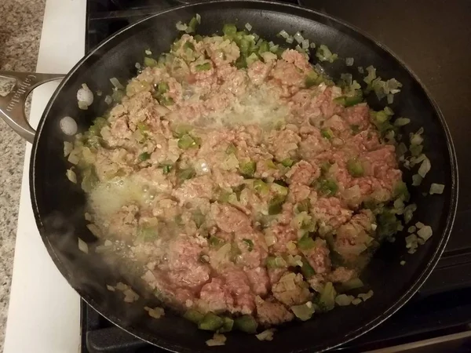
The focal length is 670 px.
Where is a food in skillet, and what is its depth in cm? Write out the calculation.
Position in the image: (246, 180)
Endpoints: (67, 152), (428, 227)
Span in pixels = √((428 − 67)² + (227 − 152)²) = 369 px
Real span ≈ 25.8 cm
Depth = focal length × real span / span in pixels = 670 × 25.8 / 369 = 46.8 cm
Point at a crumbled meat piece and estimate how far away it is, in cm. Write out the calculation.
Position in the image: (230, 218)
Endpoints: (211, 208), (250, 229)
Span in pixels = √((250 − 211)² + (229 − 208)²) = 44 px
Real span ≈ 3.0 cm
Depth = focal length × real span / span in pixels = 670 × 3.0 / 44 = 45.7 cm
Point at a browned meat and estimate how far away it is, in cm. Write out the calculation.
Position in the image: (272, 312)
Endpoints: (255, 303), (291, 319)
Span in pixels = √((291 − 255)² + (319 − 303)²) = 39 px
Real span ≈ 2.5 cm
Depth = focal length × real span / span in pixels = 670 × 2.5 / 39 = 42.9 cm
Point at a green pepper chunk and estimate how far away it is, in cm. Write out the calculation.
Position in the image: (350, 99)
Endpoints: (334, 101), (362, 96)
Span in pixels = √((362 − 334)² + (101 − 96)²) = 28 px
Real span ≈ 2.1 cm
Depth = focal length × real span / span in pixels = 670 × 2.1 / 28 = 50.2 cm
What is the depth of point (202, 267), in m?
0.439
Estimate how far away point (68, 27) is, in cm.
54.5
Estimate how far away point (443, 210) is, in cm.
42.9
